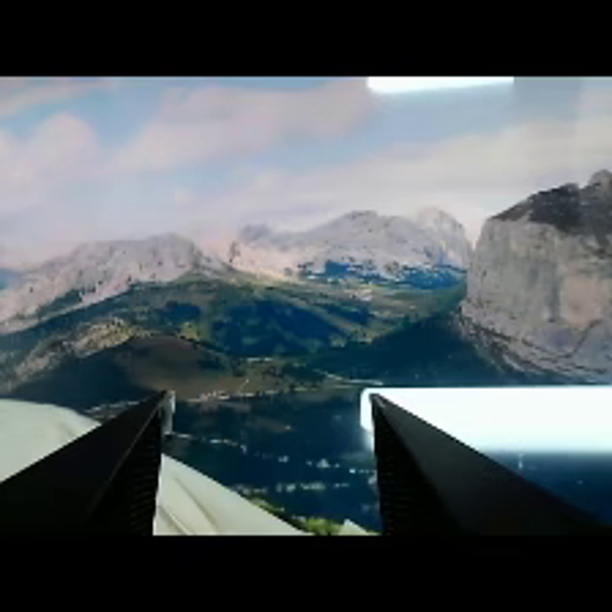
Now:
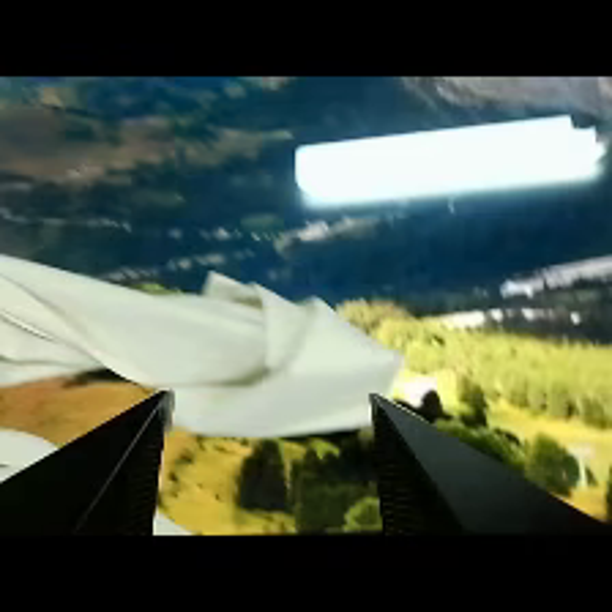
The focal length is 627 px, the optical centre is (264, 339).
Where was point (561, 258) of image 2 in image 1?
out of view
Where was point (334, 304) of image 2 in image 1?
hidden
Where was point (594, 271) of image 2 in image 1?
out of view
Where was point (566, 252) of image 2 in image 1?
out of view
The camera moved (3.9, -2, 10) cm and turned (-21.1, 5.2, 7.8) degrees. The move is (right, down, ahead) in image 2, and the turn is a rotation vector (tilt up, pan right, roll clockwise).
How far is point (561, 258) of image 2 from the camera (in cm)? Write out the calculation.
Match in image 1: out of view, so can't triangulate
Depth ≈ 43.0 cm
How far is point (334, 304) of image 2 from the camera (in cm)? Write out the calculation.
Match in image 1: hidden, so can't triangulate
Depth ≈ 45.8 cm
